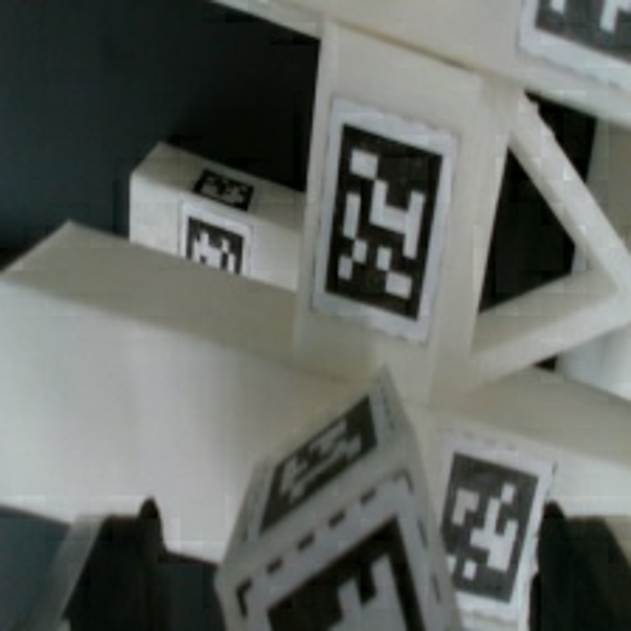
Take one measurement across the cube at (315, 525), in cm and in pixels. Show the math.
True span ~ 3.1 cm
Opposite edges: (228, 547), (427, 498)
Apparent span = sqrt((427 - 228)**2 + (547 - 498)**2) = 205 px
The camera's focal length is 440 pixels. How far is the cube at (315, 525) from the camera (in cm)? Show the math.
Depth = focal length * true span / apparent span = 440 * 3.1 / 205 = 6.7 cm
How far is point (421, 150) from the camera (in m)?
0.086
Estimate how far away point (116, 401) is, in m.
0.094
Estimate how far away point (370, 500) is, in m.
0.062
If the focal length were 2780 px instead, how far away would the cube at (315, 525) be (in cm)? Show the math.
Depth = focal length * true span / apparent span = 2780 * 3.1 / 205 = 42.0 cm
